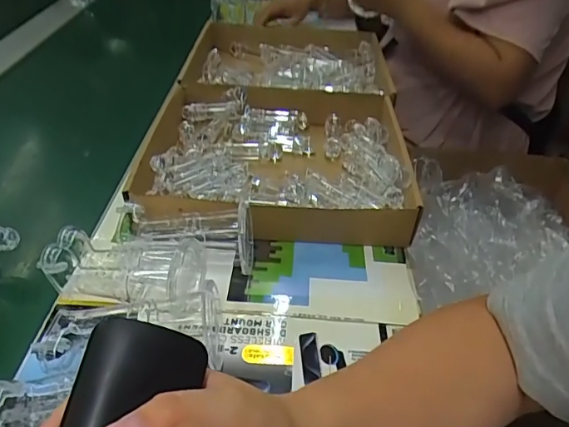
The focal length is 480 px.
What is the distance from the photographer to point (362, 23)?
3.331ft

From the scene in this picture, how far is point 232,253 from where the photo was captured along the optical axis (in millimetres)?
470

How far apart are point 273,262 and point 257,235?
3.9cm

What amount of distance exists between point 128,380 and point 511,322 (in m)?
0.272

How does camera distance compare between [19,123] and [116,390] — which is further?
[19,123]

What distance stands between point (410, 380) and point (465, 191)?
571mm

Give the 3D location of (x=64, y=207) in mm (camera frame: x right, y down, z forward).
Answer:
(-699, -19, 1527)

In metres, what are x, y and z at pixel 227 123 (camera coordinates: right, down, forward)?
(-0.080, -0.127, 0.681)

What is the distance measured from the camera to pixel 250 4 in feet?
3.911

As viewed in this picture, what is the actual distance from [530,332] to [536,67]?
0.614 metres

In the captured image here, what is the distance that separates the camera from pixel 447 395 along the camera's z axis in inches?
12.37

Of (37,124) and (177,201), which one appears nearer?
(177,201)

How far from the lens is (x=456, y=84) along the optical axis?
0.858 m

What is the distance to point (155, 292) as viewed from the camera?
437 millimetres

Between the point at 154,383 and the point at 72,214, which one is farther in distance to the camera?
the point at 72,214

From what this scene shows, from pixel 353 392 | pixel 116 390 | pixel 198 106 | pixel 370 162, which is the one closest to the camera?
pixel 116 390

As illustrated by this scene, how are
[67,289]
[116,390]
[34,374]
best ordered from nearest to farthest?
[116,390], [34,374], [67,289]

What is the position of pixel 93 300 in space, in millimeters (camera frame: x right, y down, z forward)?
(-175, 80, 441)

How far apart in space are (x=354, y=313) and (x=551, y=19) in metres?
0.570

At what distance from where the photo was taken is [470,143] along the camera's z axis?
34.80 inches

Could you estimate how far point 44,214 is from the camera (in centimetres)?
151.7

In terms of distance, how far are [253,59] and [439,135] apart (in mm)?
382

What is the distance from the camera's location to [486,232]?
28.01 inches
